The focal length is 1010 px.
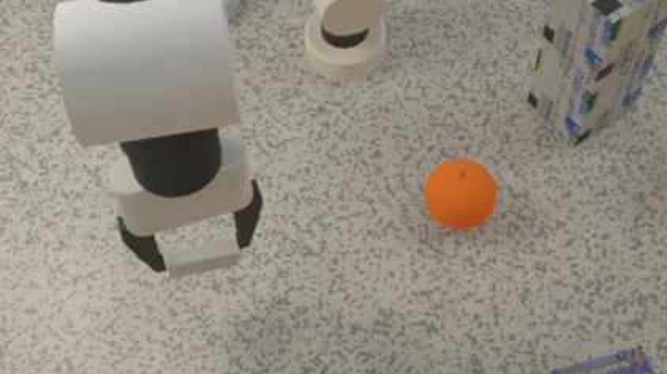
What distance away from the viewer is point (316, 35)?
1.038 meters

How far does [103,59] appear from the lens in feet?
1.954

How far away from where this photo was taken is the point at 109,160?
1013 millimetres

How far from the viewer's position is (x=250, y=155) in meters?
1.011

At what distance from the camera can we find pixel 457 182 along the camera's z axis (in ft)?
3.016

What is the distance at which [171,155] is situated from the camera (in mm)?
670

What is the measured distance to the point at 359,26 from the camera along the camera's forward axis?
98.4cm

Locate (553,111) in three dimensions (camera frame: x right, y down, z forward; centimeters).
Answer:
(21.2, -7.4, 98.9)

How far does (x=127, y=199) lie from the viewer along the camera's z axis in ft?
2.395

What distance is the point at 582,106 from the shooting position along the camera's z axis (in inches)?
37.03
